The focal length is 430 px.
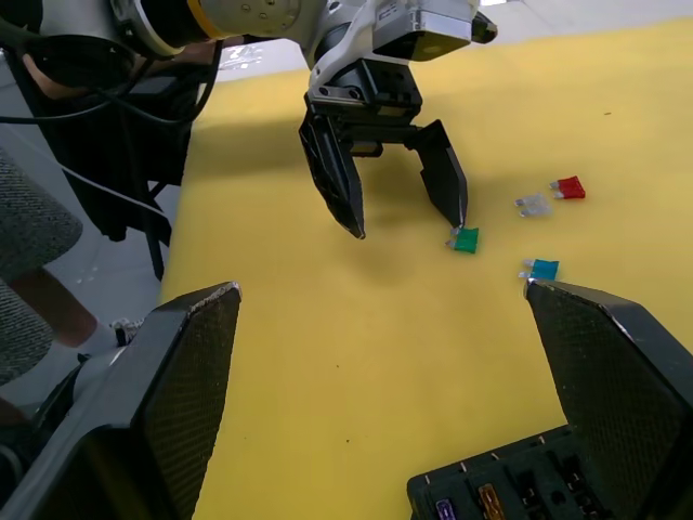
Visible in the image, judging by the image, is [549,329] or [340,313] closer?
[549,329]

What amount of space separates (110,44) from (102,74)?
30 millimetres

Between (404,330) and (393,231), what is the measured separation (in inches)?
2.89

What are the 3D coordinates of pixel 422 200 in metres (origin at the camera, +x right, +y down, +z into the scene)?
(0.051, -0.038, 0.289)

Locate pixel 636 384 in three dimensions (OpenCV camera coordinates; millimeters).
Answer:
(45, 20, 65)

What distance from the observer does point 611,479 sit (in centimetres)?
7.2

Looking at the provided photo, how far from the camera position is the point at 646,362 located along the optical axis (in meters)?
0.06

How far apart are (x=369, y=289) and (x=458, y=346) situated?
0.193ft

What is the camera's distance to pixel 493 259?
0.26m

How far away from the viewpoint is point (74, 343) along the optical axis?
88.6cm

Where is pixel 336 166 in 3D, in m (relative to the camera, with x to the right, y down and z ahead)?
(-0.006, -0.050, 0.235)

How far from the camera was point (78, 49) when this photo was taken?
28.3 centimetres

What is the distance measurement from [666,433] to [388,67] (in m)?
0.25

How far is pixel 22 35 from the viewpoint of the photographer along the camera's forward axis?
27.3 centimetres

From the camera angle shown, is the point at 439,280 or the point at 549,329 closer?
the point at 549,329

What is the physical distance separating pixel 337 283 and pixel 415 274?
0.05 m

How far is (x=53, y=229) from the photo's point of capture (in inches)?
26.00

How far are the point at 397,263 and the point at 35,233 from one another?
2.057ft

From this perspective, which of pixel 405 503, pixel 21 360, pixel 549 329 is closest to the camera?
pixel 549 329

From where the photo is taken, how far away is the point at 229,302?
0.313 feet

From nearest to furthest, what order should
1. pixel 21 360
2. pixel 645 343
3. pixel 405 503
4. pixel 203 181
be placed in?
pixel 645 343 → pixel 405 503 → pixel 203 181 → pixel 21 360

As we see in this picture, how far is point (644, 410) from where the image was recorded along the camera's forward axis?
2.51 inches
